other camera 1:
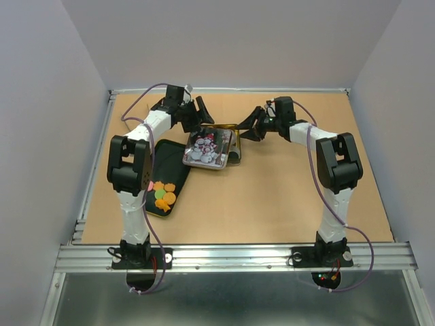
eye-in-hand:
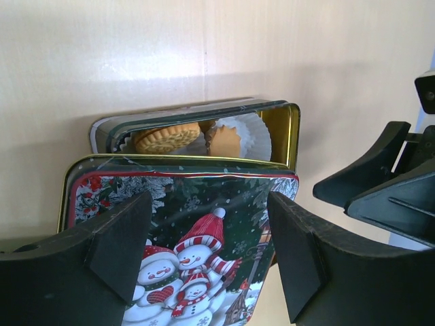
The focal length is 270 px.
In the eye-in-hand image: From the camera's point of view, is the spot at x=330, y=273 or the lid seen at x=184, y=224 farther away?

The lid seen at x=184, y=224, I'd say.

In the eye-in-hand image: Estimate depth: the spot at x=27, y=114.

16.1 cm from the camera.

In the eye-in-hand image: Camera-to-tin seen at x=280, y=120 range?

Depth: 25.0 cm.

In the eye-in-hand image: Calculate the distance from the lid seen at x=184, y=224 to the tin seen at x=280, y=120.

Around 13.9 cm.

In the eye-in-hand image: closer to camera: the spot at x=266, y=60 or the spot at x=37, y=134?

The spot at x=37, y=134 is the nearer one.

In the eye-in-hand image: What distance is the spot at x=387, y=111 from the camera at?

The camera is 48.9 cm from the spot at x=387, y=111.

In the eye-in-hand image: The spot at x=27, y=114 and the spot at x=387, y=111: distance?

Approximately 54.4 cm.

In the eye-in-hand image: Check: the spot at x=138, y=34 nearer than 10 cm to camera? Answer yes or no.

no

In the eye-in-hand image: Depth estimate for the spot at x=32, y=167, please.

Approximately 17.0 cm.

